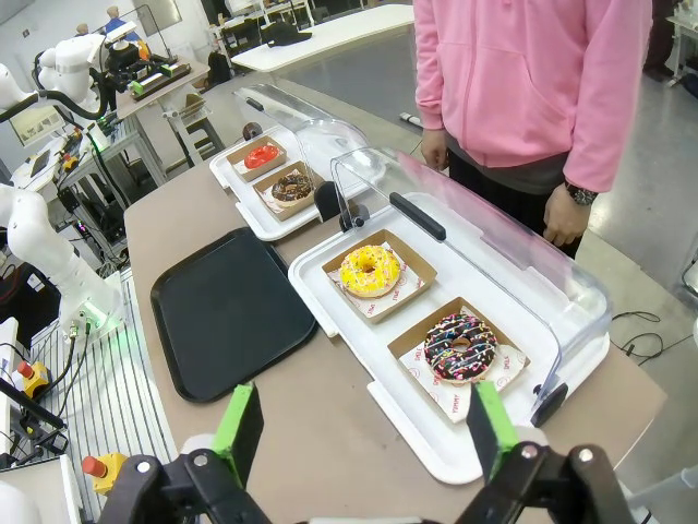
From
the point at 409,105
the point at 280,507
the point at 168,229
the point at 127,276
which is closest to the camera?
the point at 280,507

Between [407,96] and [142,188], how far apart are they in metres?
2.18

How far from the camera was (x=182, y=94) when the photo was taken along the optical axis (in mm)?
1897

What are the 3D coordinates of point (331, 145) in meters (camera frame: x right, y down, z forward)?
(-0.031, -0.210, 0.640)

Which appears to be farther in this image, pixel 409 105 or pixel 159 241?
pixel 409 105

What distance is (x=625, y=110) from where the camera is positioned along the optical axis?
422mm

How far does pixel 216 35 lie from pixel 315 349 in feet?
15.65

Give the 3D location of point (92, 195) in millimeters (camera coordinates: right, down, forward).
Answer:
(-1822, -528, 2337)

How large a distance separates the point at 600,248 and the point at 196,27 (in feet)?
17.21

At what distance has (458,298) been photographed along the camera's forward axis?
530 millimetres

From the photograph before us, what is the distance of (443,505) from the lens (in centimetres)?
38.7

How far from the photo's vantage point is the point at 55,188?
64.03 inches

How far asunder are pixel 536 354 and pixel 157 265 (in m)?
0.77

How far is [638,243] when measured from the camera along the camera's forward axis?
1461mm

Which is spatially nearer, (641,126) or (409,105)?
(641,126)

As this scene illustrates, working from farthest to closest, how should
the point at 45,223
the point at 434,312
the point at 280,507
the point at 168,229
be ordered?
the point at 168,229, the point at 45,223, the point at 434,312, the point at 280,507

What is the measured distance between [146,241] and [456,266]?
0.73 meters

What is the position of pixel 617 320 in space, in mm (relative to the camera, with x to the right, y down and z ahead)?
(1038, 193, 1266)

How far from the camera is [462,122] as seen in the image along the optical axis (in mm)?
657

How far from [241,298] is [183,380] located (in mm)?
178

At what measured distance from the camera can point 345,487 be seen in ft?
1.41

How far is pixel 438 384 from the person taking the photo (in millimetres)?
477

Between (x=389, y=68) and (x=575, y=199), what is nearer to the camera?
(x=575, y=199)
